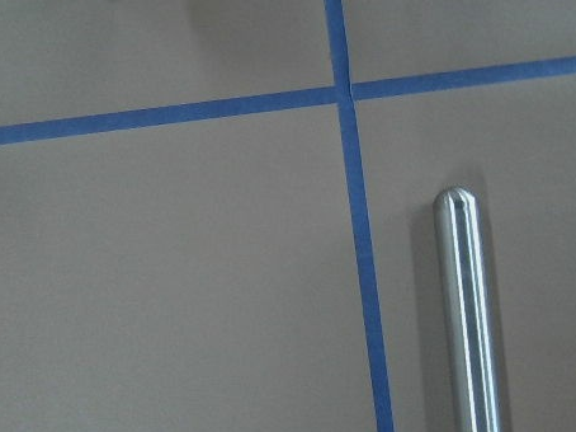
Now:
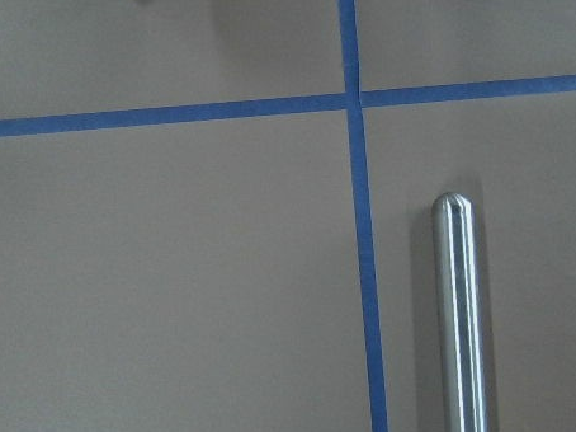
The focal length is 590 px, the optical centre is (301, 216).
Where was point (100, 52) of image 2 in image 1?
[69, 53]
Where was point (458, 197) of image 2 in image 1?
[461, 192]
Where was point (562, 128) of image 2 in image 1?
[567, 114]
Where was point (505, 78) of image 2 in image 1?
[504, 62]
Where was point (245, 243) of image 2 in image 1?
[234, 251]
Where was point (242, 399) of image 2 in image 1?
[239, 419]
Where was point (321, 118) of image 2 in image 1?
[310, 114]
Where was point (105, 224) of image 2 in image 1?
[83, 238]
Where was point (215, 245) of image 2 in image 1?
[202, 255]
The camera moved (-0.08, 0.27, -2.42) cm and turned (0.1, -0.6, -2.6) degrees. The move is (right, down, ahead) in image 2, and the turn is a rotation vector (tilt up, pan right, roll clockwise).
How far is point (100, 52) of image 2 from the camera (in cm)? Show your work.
In image 1: (69, 53)
Lens distortion: small
Corrected for the turn = (69, 53) rotated by (-0.1, 0.6, 2.6) degrees = (84, 45)
Shift in x = 84 - 100 = -16 px
Pixels from centre = 84 - 301 = -217 px
Depth = (focal length · move right - pixels from centre · move ahead) / shift = (590 · (-0.08) - (-217) · (-2.42)) / (-16) = (-47.2 - 525.14) / (-16) = -572.34 / (-16) = 35.8 cm
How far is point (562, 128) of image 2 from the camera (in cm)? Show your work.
In image 1: (567, 114)
Lens distortion: small
Corrected for the turn = (567, 114) rotated by (-0.1, 0.6, 2.6) degrees = (579, 127)
Shift in x = 579 - 562 = 17 px
Pixels from centre = 579 - 301 = 278 px
Depth = (focal length · move right - pixels from centre · move ahead) / shift = (590 · (-0.08) - 278 · (-2.42)) / 17 = (-47.2 - (-672.76)) / 17 = 625.56 / 17 = 36.8 cm
